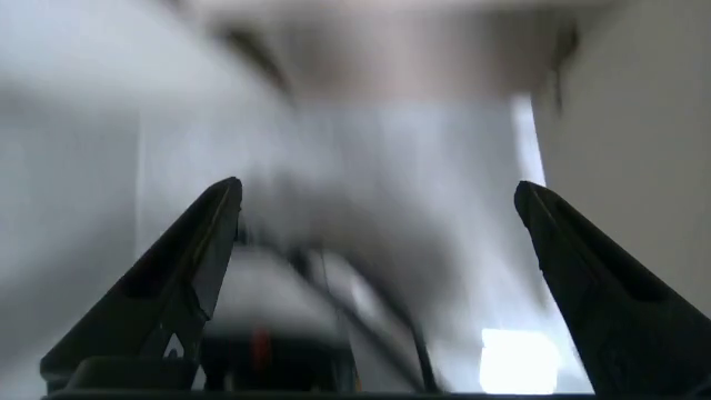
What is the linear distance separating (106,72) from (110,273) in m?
0.522

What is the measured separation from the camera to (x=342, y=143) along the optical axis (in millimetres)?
731

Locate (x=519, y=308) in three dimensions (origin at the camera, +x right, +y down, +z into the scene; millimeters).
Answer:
(303, 202, 677)

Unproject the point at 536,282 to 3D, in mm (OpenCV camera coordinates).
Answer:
(331, 153, 670)

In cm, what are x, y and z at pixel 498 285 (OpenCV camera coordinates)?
(26.6, 16.0, 68.3)

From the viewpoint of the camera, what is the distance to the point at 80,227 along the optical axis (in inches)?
28.15

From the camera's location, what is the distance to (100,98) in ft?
1.879

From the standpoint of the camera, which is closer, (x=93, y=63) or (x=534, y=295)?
(x=93, y=63)

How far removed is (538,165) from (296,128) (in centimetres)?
46.8

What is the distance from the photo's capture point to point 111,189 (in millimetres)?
773

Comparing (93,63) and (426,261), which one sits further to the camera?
(426,261)

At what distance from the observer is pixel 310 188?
2.450 feet

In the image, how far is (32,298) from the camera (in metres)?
0.642

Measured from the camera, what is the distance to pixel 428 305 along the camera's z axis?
706mm

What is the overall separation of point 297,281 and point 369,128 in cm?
34.6

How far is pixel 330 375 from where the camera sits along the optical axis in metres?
0.510

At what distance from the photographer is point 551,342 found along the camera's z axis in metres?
0.671

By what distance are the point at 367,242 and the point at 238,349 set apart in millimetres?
305

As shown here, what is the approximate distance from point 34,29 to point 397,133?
0.531m

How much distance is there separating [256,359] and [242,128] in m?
0.465

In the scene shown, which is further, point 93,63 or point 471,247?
point 471,247
